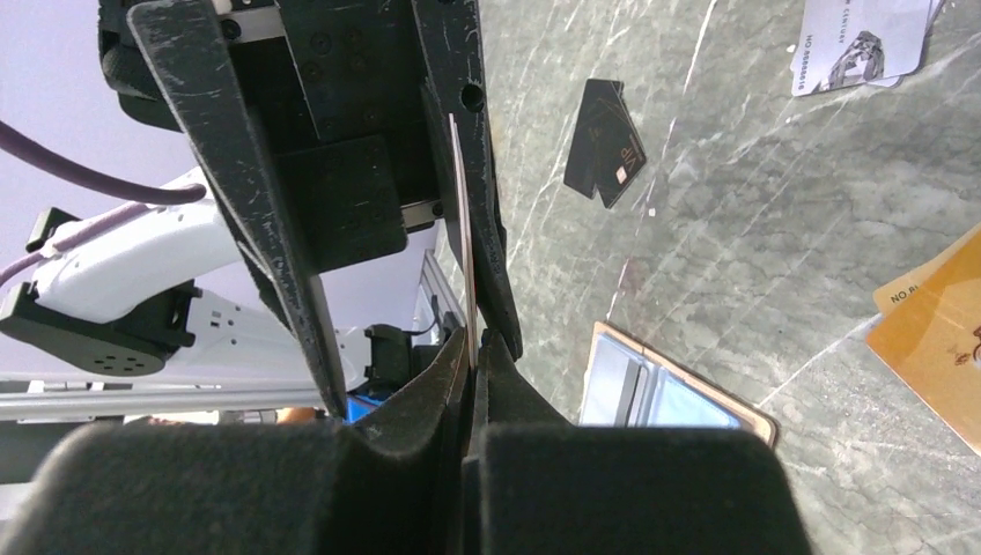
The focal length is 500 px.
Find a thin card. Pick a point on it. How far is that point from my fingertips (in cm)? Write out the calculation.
Where the fingertips would meet: at (480, 338), depth: about 14.9 cm
Thin card: at (860, 46), depth: about 21.2 cm
Forward = object depth - fingertip depth = 21.2 - 14.9 = 6.3 cm
Right of the fingertips: about 15.9 cm
Down from the fingertips: about -11.6 cm
Straight-line distance = sqrt(forward^2 + right^2 + down^2) = sqrt(6.3^2 + 15.9^2 + (-11.6)^2) = 20.7 cm
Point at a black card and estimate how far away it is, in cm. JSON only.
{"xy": [607, 158], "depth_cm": 38.4}
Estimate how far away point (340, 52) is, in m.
0.16
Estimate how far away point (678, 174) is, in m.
0.32
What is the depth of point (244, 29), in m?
0.15
